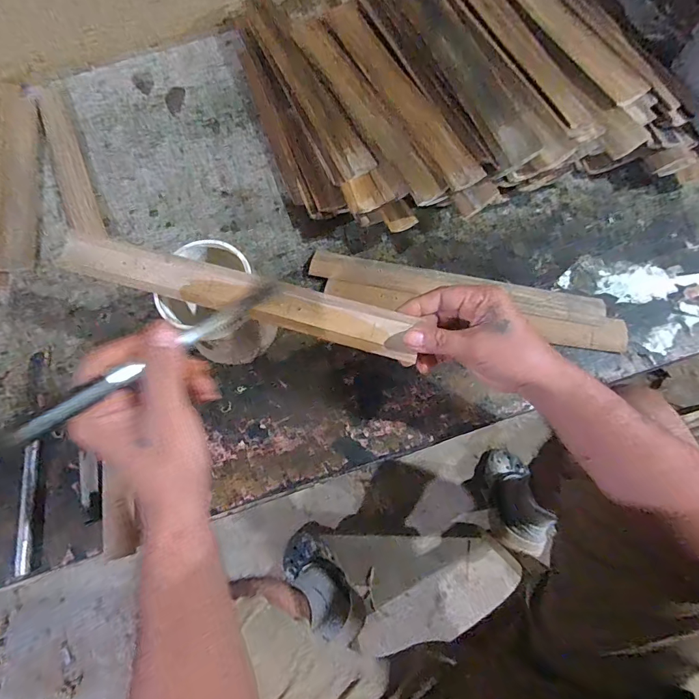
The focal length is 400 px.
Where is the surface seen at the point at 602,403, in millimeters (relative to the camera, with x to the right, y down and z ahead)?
(207, 44, 331)

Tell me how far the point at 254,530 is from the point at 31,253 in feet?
2.241

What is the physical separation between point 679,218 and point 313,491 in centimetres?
81.9

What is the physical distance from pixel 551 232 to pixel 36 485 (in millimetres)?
675

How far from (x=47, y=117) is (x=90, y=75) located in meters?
0.103

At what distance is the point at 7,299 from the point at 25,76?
1.318 ft

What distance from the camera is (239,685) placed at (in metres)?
0.305

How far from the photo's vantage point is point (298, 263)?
0.528 meters

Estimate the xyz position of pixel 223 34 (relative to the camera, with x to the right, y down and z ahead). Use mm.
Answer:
(-204, -512, 656)

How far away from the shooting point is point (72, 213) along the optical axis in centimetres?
57.0

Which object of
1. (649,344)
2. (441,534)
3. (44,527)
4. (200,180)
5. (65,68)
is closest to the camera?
(44,527)

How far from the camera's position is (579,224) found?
1.735 feet

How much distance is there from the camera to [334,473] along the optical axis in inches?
17.12

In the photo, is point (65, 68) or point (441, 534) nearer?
point (65, 68)

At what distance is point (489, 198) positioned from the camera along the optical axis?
0.438 m

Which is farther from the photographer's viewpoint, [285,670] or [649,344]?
[649,344]

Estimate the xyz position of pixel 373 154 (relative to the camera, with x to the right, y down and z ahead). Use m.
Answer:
(0.029, -0.235, 0.487)

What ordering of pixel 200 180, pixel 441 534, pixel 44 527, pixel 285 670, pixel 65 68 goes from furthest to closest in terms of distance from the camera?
1. pixel 441 534
2. pixel 65 68
3. pixel 200 180
4. pixel 44 527
5. pixel 285 670

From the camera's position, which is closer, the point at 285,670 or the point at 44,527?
the point at 285,670

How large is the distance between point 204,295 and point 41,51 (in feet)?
1.993

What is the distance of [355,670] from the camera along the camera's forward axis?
0.411 metres

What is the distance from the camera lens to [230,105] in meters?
0.630

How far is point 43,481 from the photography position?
43.9 cm
